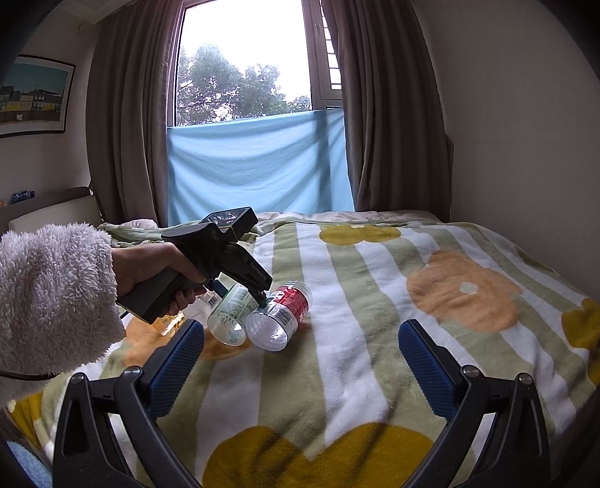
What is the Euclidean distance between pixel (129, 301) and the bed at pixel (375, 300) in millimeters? 371 millimetres
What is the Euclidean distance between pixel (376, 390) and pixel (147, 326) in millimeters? 407 millimetres
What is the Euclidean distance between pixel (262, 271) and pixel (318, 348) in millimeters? 131 millimetres
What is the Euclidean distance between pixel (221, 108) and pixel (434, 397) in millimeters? 1474 millimetres
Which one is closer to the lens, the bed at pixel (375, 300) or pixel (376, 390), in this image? Pixel (376, 390)
